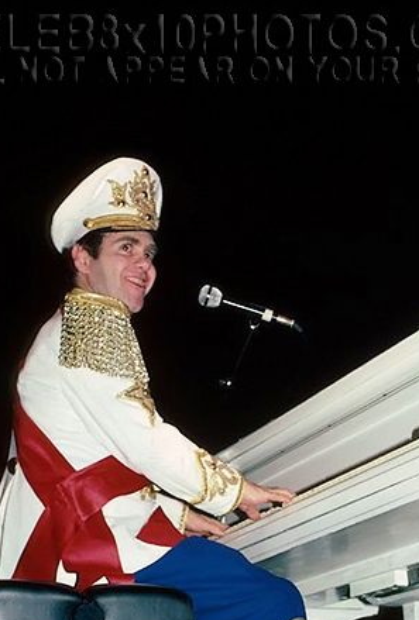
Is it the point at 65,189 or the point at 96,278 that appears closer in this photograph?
the point at 96,278

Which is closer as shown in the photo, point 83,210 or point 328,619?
point 83,210

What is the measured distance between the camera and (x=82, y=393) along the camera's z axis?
208cm

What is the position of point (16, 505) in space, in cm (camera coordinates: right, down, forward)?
(-38, 39, 212)

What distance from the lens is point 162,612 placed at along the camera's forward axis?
1.88 m

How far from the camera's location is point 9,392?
322 centimetres

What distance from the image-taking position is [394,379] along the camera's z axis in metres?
2.32

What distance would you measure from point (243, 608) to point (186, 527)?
1.26 feet

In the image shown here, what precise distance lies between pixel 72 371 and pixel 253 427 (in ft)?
5.77

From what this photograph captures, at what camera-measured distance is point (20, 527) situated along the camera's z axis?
6.90ft

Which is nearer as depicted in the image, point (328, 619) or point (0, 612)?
point (0, 612)

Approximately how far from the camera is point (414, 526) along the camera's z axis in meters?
2.01

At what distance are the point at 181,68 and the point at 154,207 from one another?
181 centimetres

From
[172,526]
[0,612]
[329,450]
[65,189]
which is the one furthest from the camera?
[65,189]

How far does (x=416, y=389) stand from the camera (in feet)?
7.38

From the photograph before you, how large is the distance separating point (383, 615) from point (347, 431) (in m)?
0.83

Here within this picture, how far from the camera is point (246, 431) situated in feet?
12.4

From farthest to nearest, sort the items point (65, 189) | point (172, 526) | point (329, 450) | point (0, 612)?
point (65, 189), point (329, 450), point (172, 526), point (0, 612)

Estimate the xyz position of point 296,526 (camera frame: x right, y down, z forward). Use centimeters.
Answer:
(18, 43, 214)

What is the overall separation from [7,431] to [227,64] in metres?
1.69

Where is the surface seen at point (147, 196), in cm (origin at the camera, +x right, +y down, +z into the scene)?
(-13, -24, 236)

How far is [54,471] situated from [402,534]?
0.69 m

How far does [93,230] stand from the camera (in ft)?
7.59
